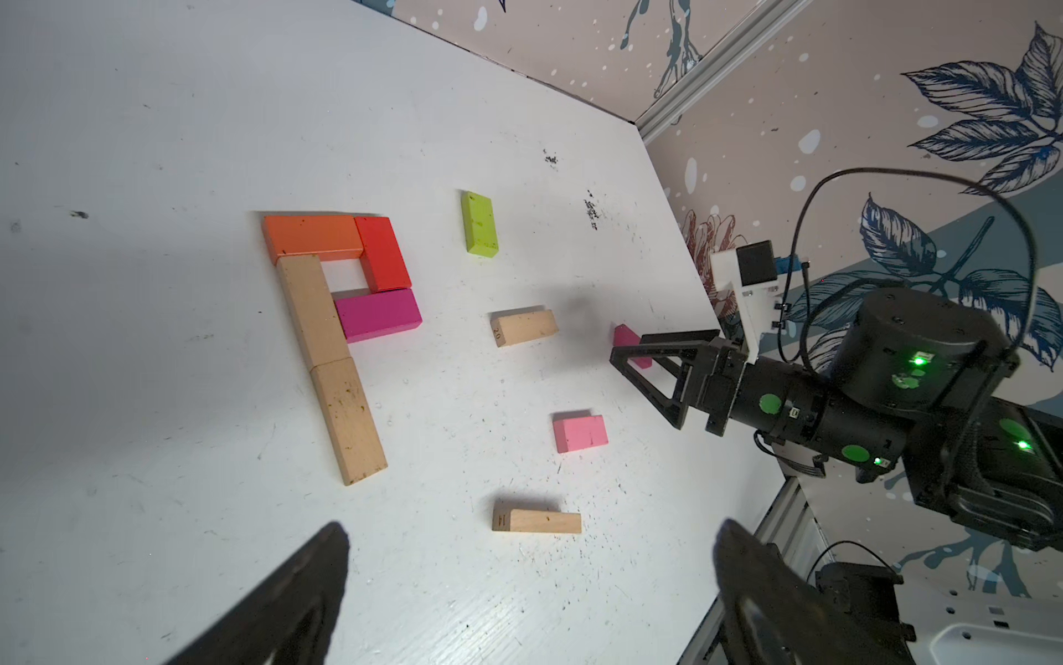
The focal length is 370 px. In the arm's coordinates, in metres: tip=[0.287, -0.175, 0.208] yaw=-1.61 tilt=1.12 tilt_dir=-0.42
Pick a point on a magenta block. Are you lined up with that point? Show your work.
Magenta block: pixel (385, 312)
Where the gripper would land if it went straight down: (333, 545)
Error right in the picture ≈ -0.004 m
Error up in the picture ≈ 0.146 m
Picture right, in the arm's axes = (cos(yaw), sin(yaw)) = (cos(-1.61), sin(-1.61)) = (-0.039, -0.999)
Picture up, in the arm's axes = (-sin(yaw), cos(yaw)) = (0.999, -0.039)
Move = error right × picture right + error up × picture up = -0.004 × (-0.039, -0.999) + 0.146 × (0.999, -0.039) = (0.146, -0.002) m
New position = tip + move = (0.287, -0.175) + (0.146, -0.002) = (0.433, -0.177) m
Length of the move = √(0.146² + (-0.002)²) = 0.146 m
Lined up (within 0.02 m)? 0.146 ≥ 0.02, so no
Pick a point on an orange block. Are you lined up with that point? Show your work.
Orange block: pixel (326, 236)
Where the gripper would land if it went straight down: (333, 545)
Error right in the picture ≈ -0.055 m
Error up in the picture ≈ 0.187 m
Picture right, in the arm's axes = (cos(yaw), sin(yaw)) = (cos(-1.61), sin(-1.61)) = (-0.039, -0.999)
Picture up, in the arm's axes = (-sin(yaw), cos(yaw)) = (0.999, -0.039)
Move = error right × picture right + error up × picture up = -0.055 × (-0.039, -0.999) + 0.187 × (0.999, -0.039) = (0.189, 0.048) m
New position = tip + move = (0.287, -0.175) + (0.189, 0.048) = (0.476, -0.127) m
Length of the move = √(0.189² + 0.048²) = 0.195 m
Lined up (within 0.02 m)? 0.195 ≥ 0.02, so no
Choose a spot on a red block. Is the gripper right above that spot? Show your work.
Red block: pixel (382, 257)
Where the gripper would land if it went straight down: (333, 545)
Error right in the picture ≈ -0.014 m, ignoring height (the point only appears right of the landing spot because of the viewpoint)
Error up in the picture ≈ 0.190 m
Picture right, in the arm's axes = (cos(yaw), sin(yaw)) = (cos(-1.61), sin(-1.61)) = (-0.039, -0.999)
Picture up, in the arm's axes = (-sin(yaw), cos(yaw)) = (0.999, -0.039)
Move = error right × picture right + error up × picture up = -0.014 × (-0.039, -0.999) + 0.190 × (0.999, -0.039) = (0.190, 0.007) m
New position = tip + move = (0.287, -0.175) + (0.190, 0.007) = (0.477, -0.168) m
Length of the move = √(0.190² + 0.007²) = 0.190 m
Lined up (within 0.02 m)? 0.190 ≥ 0.02, so no
